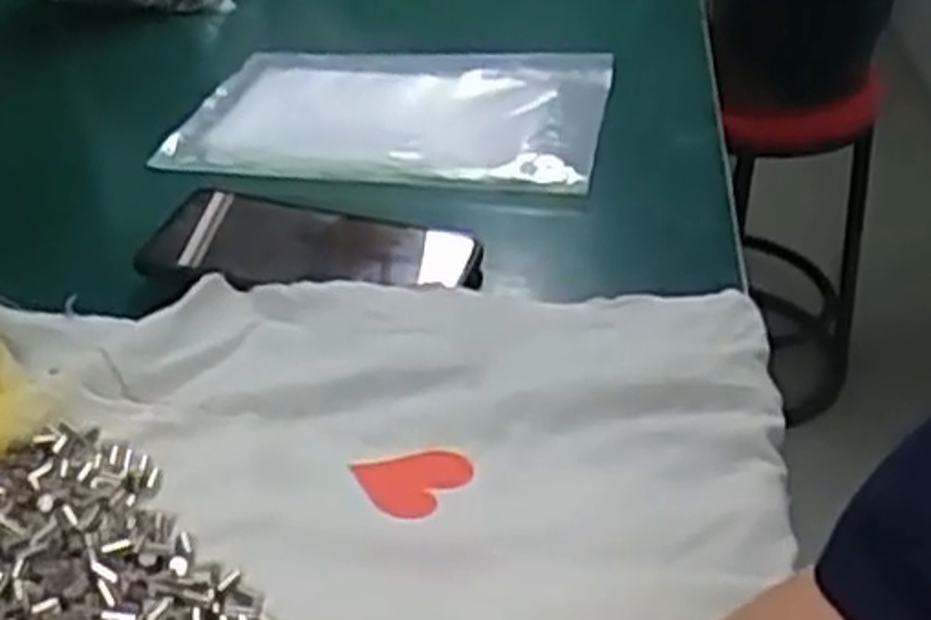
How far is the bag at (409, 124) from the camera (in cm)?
75.3
